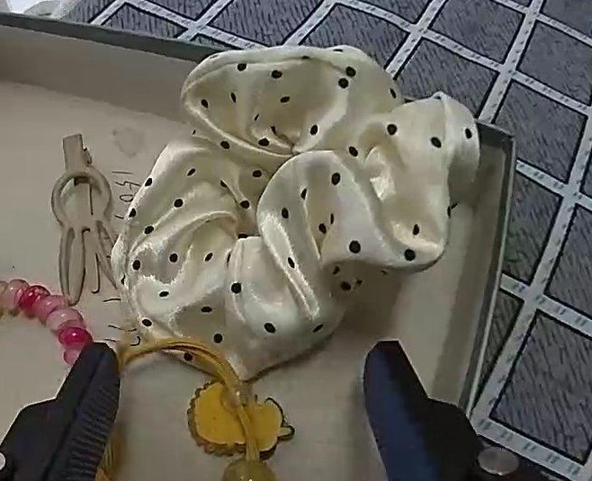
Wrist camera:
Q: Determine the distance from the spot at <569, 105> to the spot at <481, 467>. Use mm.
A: 166
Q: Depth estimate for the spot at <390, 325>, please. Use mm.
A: 152
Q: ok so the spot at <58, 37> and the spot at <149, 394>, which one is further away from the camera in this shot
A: spot at <58, 37>
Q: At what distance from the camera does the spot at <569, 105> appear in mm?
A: 195
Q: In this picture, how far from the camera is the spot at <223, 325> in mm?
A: 133
